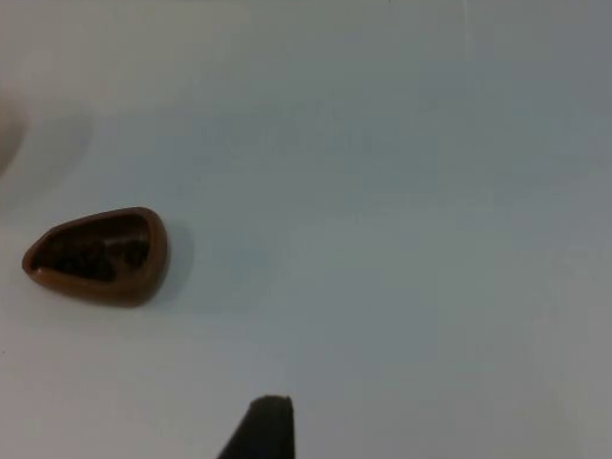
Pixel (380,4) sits 70.4 cm from the camera.
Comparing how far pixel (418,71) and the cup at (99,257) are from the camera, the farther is pixel (418,71).
